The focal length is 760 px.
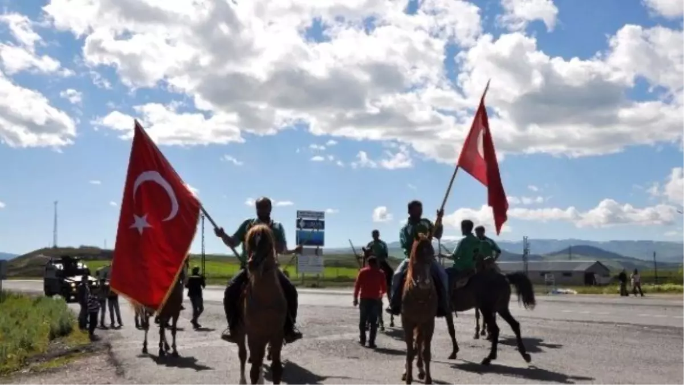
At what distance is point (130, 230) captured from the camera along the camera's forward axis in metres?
11.7

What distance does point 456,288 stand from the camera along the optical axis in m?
15.6

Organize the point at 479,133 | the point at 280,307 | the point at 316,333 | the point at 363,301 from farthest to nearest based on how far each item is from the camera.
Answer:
the point at 316,333 → the point at 363,301 → the point at 479,133 → the point at 280,307

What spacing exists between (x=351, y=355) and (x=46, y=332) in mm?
12372

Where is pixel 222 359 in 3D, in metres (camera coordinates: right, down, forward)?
(-2.46, 3.44, 15.64)

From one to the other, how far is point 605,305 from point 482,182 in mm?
24093

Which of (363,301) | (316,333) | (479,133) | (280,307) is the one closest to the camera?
(280,307)

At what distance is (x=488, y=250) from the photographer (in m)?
17.3

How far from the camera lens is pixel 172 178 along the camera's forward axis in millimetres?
11859

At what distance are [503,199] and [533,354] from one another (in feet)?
12.0

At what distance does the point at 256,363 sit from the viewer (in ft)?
32.6

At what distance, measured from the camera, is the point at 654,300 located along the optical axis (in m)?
42.3

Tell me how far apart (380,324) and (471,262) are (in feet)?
23.4

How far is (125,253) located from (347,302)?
1162 inches

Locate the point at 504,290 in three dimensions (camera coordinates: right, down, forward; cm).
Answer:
(318, 192, 1488)

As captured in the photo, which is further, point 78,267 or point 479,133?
point 78,267

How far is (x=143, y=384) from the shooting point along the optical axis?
1266cm

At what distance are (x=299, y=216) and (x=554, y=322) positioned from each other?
50046 mm

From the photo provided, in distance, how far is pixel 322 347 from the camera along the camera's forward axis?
58.4 feet

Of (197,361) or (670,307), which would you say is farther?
(670,307)

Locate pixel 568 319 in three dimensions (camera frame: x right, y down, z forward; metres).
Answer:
(7.75, 4.35, 25.97)

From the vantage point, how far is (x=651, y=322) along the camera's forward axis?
2427 cm

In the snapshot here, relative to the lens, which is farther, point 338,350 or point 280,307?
point 338,350
